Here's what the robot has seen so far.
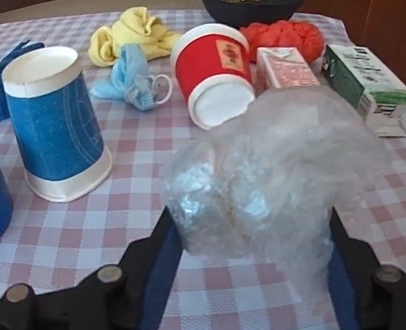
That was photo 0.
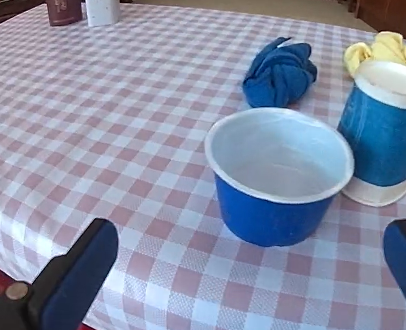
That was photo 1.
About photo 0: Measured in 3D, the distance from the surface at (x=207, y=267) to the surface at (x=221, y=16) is 36.1 cm.
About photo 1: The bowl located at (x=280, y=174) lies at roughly 21.1 cm from the camera.
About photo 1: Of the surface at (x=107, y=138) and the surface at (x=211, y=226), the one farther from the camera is the surface at (x=107, y=138).
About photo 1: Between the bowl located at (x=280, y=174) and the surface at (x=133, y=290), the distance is 12.0 cm.
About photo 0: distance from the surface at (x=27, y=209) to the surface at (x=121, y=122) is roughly 11.2 cm
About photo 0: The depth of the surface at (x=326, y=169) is 10.1 cm.
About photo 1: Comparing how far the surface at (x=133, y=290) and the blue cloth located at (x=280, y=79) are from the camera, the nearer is the surface at (x=133, y=290).
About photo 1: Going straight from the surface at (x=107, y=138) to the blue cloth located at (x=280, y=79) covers 16.2 cm.
